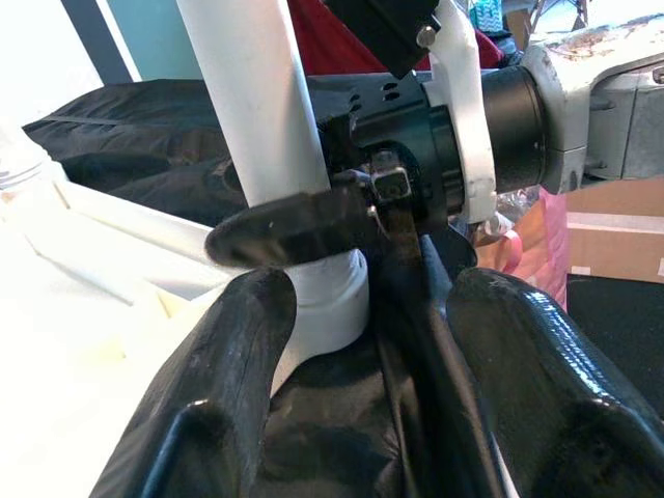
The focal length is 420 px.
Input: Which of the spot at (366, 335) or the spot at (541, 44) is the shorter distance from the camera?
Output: The spot at (541, 44) is the nearer one.
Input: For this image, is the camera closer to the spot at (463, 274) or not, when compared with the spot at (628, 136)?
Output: Yes
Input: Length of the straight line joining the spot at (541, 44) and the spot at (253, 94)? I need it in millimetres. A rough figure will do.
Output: Approximately 102 millimetres.
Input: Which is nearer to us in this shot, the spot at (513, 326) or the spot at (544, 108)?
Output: Looks like the spot at (513, 326).
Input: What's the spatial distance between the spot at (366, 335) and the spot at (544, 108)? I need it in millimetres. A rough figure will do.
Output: 122 millimetres or so.
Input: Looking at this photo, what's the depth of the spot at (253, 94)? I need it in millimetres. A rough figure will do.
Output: It's roughly 147 millimetres from the lens.
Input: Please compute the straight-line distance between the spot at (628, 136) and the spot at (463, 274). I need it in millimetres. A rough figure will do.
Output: Just about 95 millimetres.
